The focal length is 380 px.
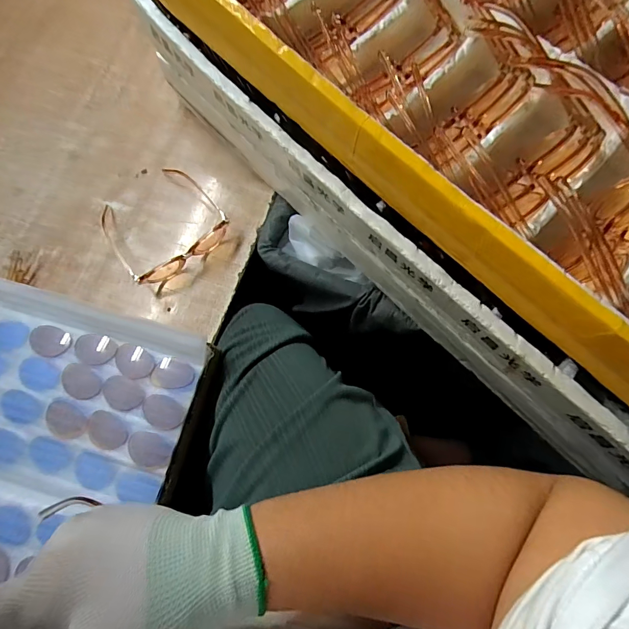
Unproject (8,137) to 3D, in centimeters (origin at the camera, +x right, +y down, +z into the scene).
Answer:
(-47.4, -27.5, 59.3)

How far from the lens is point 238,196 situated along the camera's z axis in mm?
580

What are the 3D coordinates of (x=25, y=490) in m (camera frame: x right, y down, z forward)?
(-0.319, 0.194, 0.422)

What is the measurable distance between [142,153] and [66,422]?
40.5 cm

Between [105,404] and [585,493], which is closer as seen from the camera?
[585,493]

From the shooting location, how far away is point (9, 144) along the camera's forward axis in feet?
1.94

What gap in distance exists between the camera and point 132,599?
179 millimetres

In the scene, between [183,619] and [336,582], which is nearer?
[183,619]

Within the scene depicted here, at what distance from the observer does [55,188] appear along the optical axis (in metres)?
0.59

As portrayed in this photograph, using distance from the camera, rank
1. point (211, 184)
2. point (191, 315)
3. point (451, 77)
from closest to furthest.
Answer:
1. point (451, 77)
2. point (191, 315)
3. point (211, 184)

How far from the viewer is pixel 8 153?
1.931ft

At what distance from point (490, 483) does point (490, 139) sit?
11.14 inches

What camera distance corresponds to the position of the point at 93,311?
1.677ft

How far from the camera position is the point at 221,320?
20.22 inches

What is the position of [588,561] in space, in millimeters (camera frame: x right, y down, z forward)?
(116, 105, 162)

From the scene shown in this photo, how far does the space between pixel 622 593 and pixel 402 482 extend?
0.12 m

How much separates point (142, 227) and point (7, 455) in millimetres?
328

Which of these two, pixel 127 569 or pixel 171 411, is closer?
pixel 127 569

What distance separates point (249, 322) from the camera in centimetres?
51.7

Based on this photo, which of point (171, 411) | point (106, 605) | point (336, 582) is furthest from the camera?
point (171, 411)

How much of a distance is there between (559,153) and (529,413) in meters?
0.27

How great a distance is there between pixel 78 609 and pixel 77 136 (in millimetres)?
672

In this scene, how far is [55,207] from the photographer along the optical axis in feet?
1.93
